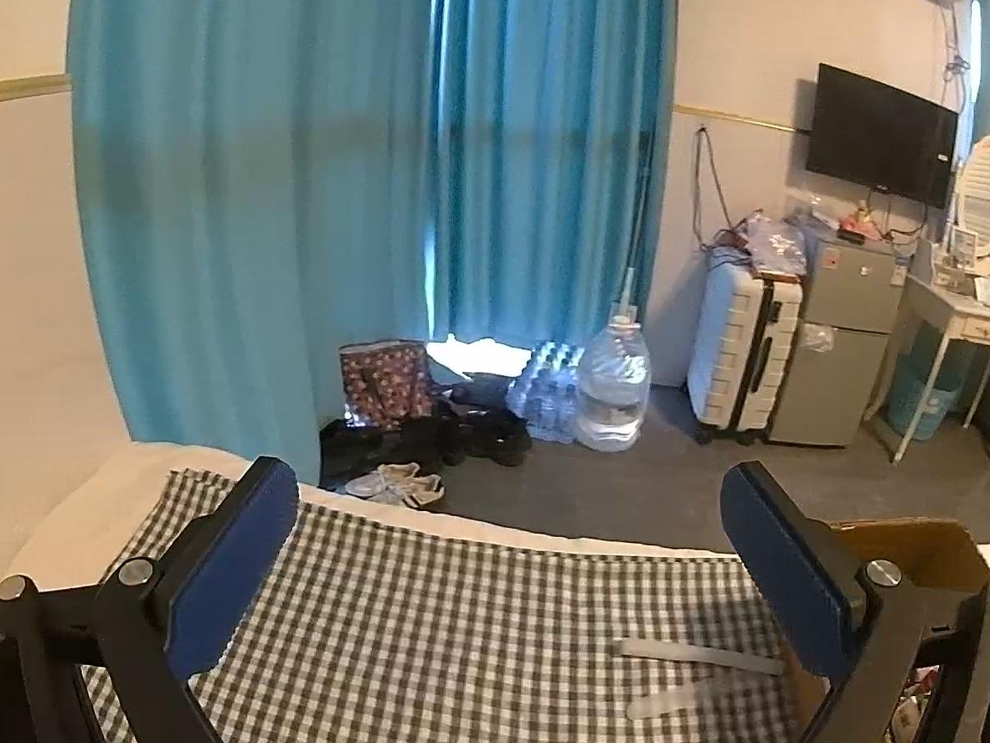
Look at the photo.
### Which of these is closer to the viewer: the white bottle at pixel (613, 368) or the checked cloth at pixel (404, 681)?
the checked cloth

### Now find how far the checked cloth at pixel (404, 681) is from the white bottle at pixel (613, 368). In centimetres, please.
approx. 128.1 centimetres

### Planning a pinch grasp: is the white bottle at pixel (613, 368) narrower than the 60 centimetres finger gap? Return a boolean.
true

